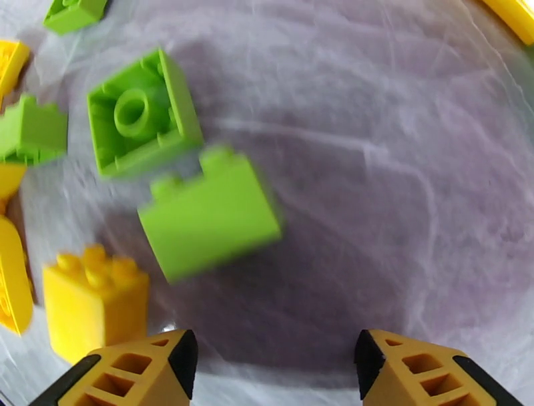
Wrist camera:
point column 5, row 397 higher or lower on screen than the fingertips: lower
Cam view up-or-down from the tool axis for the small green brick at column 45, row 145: up
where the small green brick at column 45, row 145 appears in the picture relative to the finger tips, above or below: above
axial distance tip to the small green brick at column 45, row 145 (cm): 3.0
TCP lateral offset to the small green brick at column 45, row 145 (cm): 9.9 to the left
